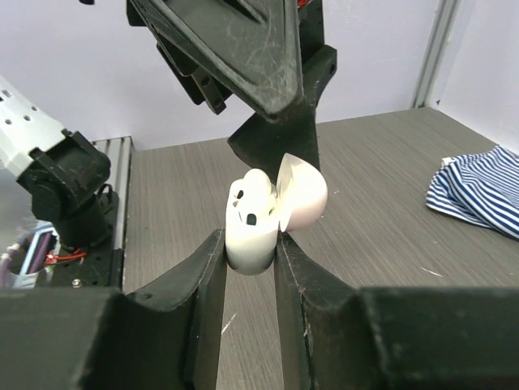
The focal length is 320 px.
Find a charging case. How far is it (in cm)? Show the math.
Position in the image: (294, 203)
Edge pixels: (226, 248), (311, 165)
Span in the image = sqrt((311 - 226)^2 + (248 - 165)^2) = 119 px
Real span: about 4.7 cm
Distance = focal length * real span / span in the image = 320 * 4.7 / 119 = 12.6 cm
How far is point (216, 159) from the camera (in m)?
0.61
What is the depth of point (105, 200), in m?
0.50
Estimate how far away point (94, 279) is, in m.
0.39
